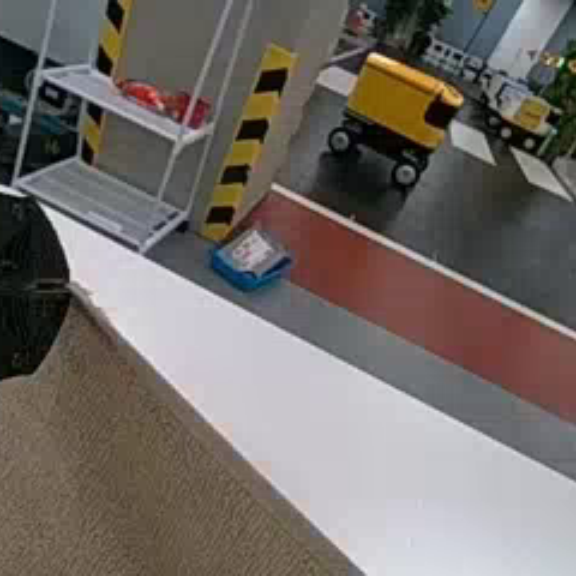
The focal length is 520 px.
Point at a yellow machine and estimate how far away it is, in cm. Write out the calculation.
Pixel: (402, 109)
Opposite edges: (349, 98), (438, 146)
Span in pixels = sqrt((438 - 349)^2 + (146 - 98)^2) = 101 px
Real span ≈ 71.1 cm
Distance from the camera = focal length * real span / span in pixels = 520 * 71.1 / 101 = 366.1 cm
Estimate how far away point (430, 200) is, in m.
3.872
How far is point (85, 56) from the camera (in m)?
2.013
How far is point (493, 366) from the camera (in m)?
2.183
